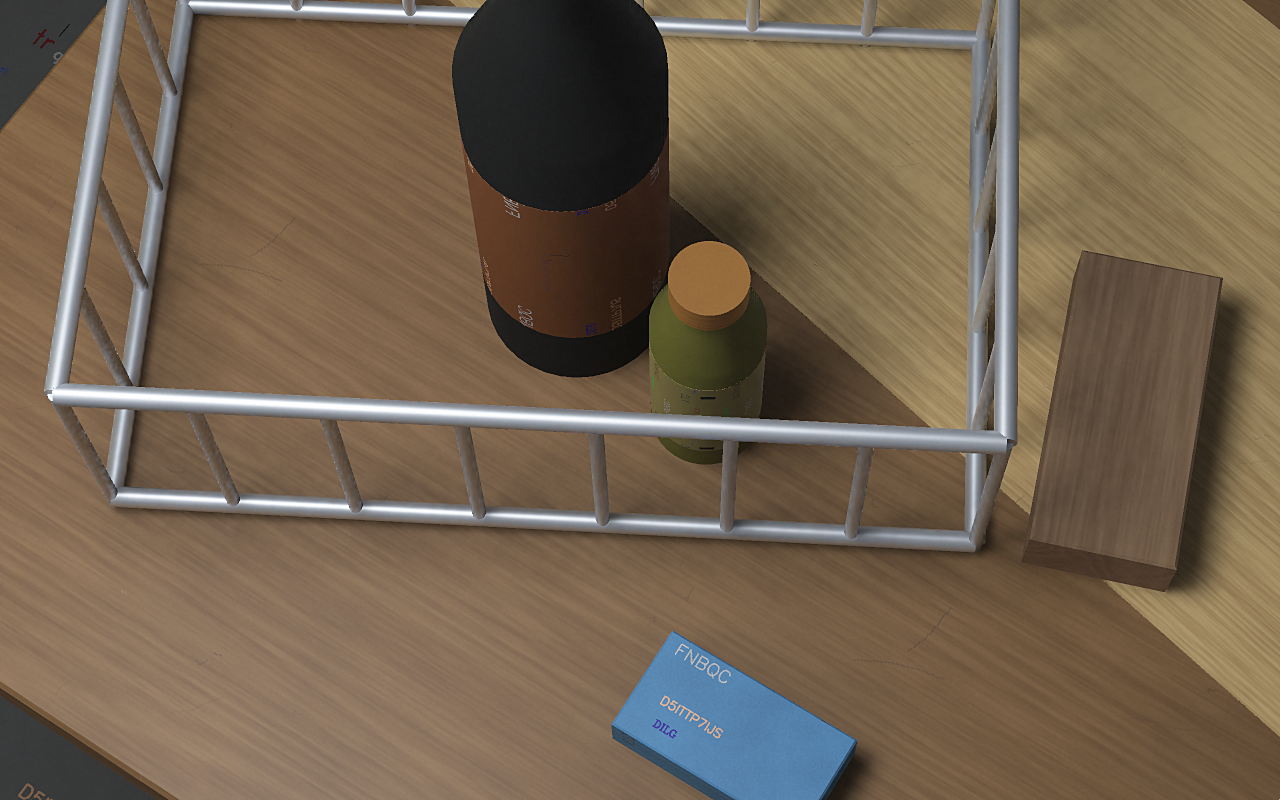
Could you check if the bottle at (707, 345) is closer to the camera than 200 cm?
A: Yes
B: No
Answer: A
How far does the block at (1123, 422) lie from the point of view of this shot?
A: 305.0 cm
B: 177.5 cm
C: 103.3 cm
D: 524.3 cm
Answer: C
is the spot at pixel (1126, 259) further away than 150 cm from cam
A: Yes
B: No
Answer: B
